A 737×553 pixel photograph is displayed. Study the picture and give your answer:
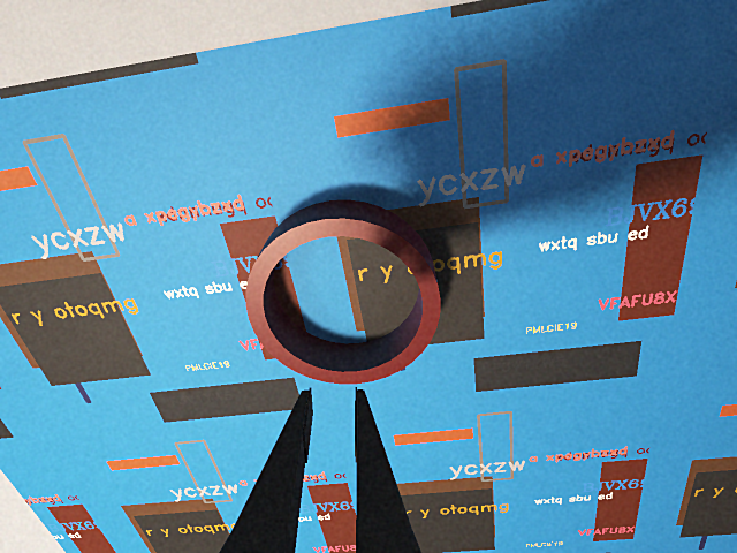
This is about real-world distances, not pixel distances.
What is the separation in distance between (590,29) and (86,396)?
1.077 ft

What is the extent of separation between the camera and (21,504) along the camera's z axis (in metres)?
0.338

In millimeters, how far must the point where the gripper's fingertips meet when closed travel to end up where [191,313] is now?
127

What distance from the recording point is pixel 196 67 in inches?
7.63

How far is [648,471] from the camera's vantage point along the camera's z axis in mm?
302

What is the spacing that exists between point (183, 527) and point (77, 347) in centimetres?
16.8

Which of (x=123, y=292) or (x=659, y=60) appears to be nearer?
(x=659, y=60)

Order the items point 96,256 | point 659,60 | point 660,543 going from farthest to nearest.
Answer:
point 660,543 → point 96,256 → point 659,60

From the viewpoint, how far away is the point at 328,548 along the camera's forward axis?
353 millimetres

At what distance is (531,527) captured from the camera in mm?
333

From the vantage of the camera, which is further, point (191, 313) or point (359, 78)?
point (191, 313)

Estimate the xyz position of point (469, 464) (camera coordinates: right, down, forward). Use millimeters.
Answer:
(66, 123, 304)

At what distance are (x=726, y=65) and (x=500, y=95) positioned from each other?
0.295 ft

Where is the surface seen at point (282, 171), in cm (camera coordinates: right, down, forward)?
(-4.0, -4.9, 21.4)

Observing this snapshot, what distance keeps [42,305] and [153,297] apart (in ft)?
0.209

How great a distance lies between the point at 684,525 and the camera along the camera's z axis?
12.89 inches

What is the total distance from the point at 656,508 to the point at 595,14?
0.316 m

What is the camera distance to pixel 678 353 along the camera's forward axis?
25.6 cm

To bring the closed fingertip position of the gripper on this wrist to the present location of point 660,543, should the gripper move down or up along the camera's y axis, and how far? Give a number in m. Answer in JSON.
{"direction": "down", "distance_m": 0.151}

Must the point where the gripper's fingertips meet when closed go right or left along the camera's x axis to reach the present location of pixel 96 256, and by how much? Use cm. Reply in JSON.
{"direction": "left", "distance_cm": 12.8}

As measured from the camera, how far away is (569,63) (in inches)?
7.44

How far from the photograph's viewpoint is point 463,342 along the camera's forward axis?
0.257 m

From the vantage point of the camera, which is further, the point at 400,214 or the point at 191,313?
the point at 191,313

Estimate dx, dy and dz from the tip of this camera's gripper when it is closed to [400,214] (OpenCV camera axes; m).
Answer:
(0.027, -0.073, 0.061)

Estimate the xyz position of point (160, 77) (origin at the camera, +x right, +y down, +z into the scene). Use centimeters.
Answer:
(-8.8, -8.4, 19.6)

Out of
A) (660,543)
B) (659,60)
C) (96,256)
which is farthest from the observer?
(660,543)

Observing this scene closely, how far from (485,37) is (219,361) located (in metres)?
0.214
